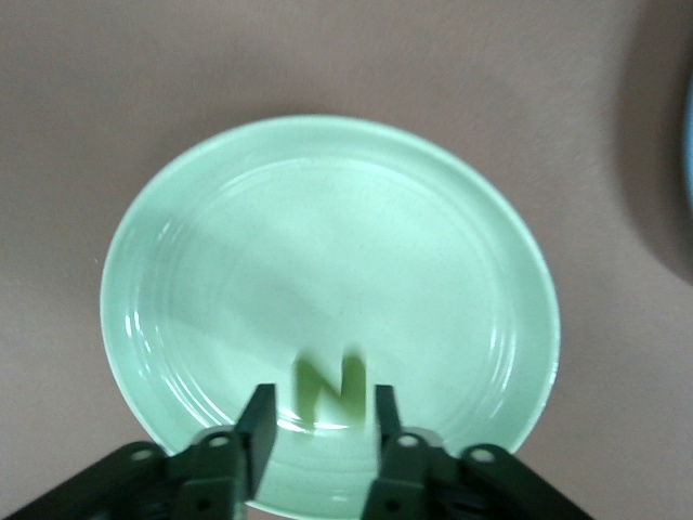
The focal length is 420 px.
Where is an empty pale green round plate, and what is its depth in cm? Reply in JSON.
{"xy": [195, 249], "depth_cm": 18.9}
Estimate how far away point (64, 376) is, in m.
0.232
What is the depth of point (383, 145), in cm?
15.3
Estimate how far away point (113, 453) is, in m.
0.110
